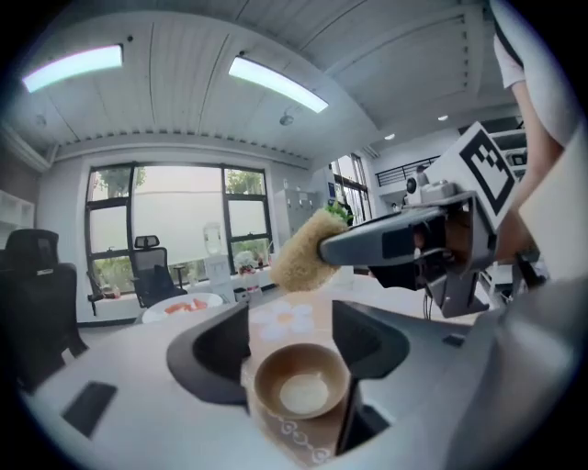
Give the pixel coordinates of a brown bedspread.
Not in the image.
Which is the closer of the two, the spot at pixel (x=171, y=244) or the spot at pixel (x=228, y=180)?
spot at pixel (x=171, y=244)
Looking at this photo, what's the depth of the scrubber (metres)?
0.13
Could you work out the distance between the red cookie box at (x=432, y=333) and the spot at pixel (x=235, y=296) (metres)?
Not visible.
